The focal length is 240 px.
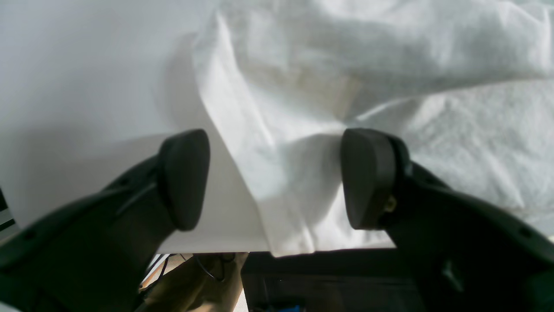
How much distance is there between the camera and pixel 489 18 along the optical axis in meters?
0.10

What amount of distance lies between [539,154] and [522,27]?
57mm

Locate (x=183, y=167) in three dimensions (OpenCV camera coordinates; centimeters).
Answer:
(-3.7, 0.3, 8.8)

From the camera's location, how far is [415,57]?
10.7 cm

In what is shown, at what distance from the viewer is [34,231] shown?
5.2 centimetres

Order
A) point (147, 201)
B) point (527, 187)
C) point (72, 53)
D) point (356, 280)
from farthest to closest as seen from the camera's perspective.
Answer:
1. point (356, 280)
2. point (72, 53)
3. point (527, 187)
4. point (147, 201)

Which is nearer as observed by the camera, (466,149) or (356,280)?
(466,149)

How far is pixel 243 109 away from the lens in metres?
0.13

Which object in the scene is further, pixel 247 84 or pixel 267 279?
pixel 267 279

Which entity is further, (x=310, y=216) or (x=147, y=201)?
(x=310, y=216)

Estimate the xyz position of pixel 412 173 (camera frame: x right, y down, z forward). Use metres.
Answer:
(0.041, 0.005, 0.074)

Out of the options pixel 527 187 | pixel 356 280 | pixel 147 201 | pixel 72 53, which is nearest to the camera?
pixel 147 201

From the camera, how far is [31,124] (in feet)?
0.57

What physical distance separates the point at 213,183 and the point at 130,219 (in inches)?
3.66

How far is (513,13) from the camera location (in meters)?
0.10

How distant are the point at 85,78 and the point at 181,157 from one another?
13.1cm

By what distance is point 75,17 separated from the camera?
145 millimetres

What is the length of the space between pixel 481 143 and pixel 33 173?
31.0cm

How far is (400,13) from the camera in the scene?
107mm

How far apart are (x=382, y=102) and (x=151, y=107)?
14.2 centimetres

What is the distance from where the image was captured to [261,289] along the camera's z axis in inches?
21.43

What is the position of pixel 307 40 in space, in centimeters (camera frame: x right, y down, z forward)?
(1.3, -6.0, 11.9)

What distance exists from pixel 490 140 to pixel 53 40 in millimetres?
263
